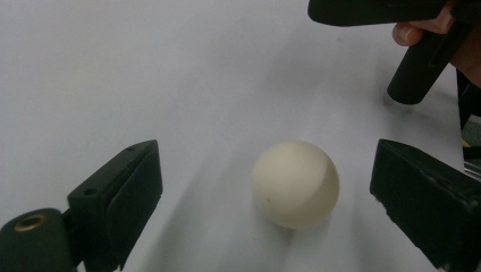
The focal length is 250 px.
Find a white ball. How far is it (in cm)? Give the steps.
Location: (294, 172)
Opposite edges: (295, 141), (295, 228)
Size in the image = 228 - 141 = 87 px
Real size: about 3.8 cm
Distance = focal length * real size / size in the image = 250 * 3.8 / 87 = 10.9 cm
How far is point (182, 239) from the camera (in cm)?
11.7
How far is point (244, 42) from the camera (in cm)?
21.9
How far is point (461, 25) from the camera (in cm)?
13.3
